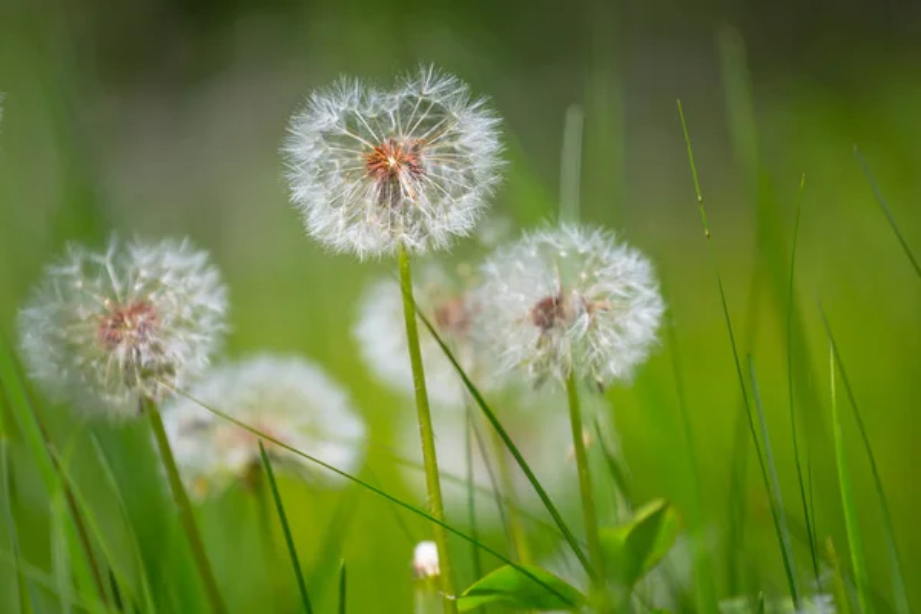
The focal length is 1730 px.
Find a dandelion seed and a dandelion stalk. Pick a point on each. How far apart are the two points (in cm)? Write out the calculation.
Dandelion seed: at (393, 163), depth ≈ 35.6 cm
Dandelion stalk: at (425, 433), depth ≈ 31.9 cm
Difference in the image plane ≈ 5.4 cm
Depth difference = 35.6 − 31.9 = 3.7 cm
Total distance = √(difference in the image plane² + depth difference²) = √(5.4² + 3.7²) = 6.5 cm
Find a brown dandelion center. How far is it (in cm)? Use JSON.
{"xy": [128, 326], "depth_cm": 38.8}
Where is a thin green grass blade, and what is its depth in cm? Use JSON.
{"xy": [732, 340], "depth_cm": 32.0}
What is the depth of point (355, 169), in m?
0.36
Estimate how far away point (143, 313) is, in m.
0.39
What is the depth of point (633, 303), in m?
0.38
